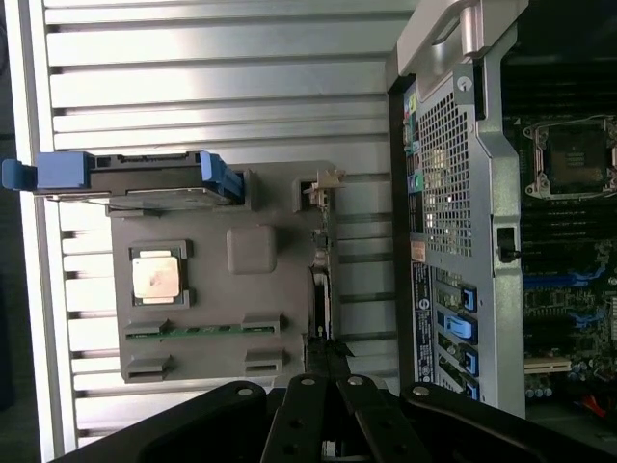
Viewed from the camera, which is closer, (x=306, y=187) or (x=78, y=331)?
(x=306, y=187)

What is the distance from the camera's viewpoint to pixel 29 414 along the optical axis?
4.349ft

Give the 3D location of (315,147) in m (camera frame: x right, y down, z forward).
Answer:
(0.008, -0.088, 0.376)

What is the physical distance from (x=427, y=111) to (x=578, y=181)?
18.4cm

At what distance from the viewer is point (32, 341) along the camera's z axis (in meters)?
0.378

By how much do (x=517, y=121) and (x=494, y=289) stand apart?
22.4 centimetres

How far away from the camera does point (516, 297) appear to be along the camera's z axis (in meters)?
0.213

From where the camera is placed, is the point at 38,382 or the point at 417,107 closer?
the point at 417,107

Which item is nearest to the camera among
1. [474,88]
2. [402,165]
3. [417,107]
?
[474,88]

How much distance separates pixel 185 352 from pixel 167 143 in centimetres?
20.6

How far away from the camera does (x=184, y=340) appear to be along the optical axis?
1.210 ft

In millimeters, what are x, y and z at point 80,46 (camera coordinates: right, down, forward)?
(-223, -186, 369)

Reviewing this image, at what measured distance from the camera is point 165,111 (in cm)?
37.2

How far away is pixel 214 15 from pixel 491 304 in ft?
1.171

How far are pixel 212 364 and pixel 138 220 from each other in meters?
0.157

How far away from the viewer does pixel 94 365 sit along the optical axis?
0.378 metres

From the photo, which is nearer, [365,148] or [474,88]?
[474,88]

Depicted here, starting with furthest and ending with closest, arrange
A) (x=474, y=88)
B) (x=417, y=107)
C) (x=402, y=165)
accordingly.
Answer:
(x=402, y=165) > (x=417, y=107) > (x=474, y=88)

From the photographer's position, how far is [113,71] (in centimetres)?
37.0

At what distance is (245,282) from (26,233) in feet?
0.734

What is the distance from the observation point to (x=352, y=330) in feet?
1.255

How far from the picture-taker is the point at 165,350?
0.368 metres

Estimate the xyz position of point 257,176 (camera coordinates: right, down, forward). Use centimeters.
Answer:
(-4.8, -5.8, 36.9)
